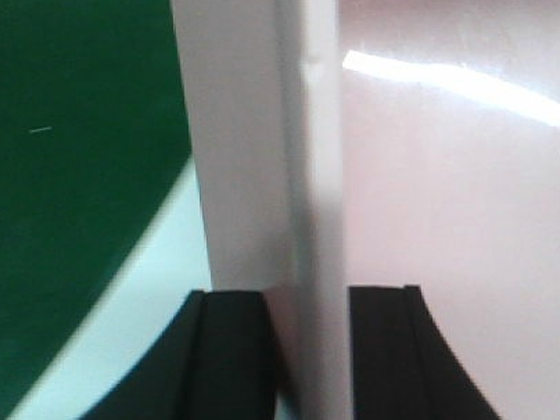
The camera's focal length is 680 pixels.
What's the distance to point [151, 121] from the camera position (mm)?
The depth is 404 mm.
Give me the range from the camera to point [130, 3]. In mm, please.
About 432 mm from the camera.
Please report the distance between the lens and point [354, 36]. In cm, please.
Around 19.5 cm.
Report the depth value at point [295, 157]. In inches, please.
3.5 in from the camera.
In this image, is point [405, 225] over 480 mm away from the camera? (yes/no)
no
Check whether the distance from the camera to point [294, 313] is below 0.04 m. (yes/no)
no
